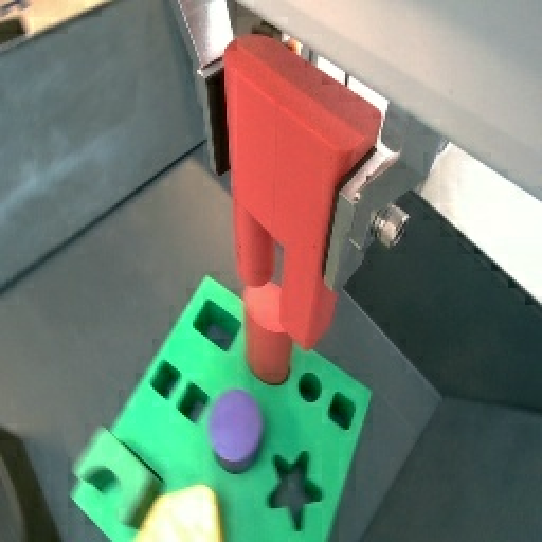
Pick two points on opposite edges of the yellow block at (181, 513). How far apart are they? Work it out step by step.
True span ≈ 5.7 cm
Endpoints: (149, 513), (217, 513)
Apparent span = 217 - 149 = 68 px
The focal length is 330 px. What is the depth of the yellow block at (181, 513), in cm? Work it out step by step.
Distance from the camera = focal length × true span / apparent span = 330 × 5.7 / 68 = 27.7 cm
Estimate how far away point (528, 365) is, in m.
0.339
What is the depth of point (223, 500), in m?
0.324
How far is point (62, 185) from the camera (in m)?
0.499
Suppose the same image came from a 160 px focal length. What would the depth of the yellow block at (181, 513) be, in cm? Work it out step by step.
Distance from the camera = focal length × true span / apparent span = 160 × 5.7 / 68 = 13.4 cm
